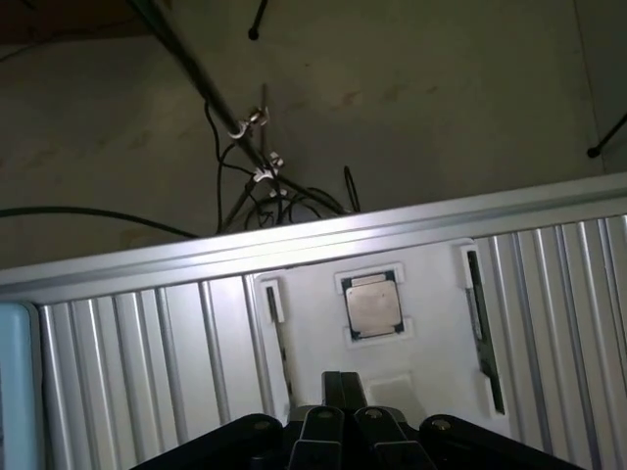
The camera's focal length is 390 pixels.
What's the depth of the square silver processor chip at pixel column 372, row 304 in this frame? roughly 31.5 cm
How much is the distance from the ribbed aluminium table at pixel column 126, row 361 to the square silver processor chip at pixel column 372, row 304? roughly 22.0 cm
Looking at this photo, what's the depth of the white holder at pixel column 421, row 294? roughly 32.8 cm
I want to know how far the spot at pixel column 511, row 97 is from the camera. roughly 120.5 cm
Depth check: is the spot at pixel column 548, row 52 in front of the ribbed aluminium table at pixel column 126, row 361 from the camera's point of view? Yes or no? no
